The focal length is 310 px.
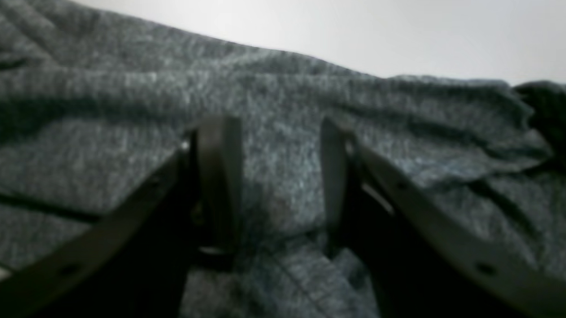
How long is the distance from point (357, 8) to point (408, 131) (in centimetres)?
8.3

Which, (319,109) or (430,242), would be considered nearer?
(430,242)

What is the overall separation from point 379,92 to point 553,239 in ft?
0.314

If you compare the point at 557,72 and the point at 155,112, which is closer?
the point at 155,112

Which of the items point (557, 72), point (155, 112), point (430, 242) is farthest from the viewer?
point (557, 72)

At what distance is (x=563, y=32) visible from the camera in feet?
0.577

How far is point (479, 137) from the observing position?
134 millimetres

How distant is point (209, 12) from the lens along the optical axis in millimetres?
171

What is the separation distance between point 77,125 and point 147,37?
0.167ft

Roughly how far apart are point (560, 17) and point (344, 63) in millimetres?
131

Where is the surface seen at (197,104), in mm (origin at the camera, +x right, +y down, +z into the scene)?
(-36, -23, 129)

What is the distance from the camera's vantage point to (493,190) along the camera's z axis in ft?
0.434

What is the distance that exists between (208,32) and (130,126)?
7.1 centimetres

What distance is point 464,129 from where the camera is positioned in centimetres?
13.3

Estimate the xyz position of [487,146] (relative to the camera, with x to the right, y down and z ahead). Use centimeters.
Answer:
(8.8, -0.5, 13.4)

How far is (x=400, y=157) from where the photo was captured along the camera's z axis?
133 millimetres

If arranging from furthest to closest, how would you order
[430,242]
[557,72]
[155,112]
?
[557,72], [155,112], [430,242]

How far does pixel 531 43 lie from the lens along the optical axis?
174 mm

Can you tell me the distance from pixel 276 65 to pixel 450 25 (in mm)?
108

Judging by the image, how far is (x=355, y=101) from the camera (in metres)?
0.132

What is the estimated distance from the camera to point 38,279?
50 millimetres

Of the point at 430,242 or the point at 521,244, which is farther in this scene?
the point at 521,244

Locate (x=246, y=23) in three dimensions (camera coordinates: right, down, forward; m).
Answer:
(-0.020, -0.074, 0.170)
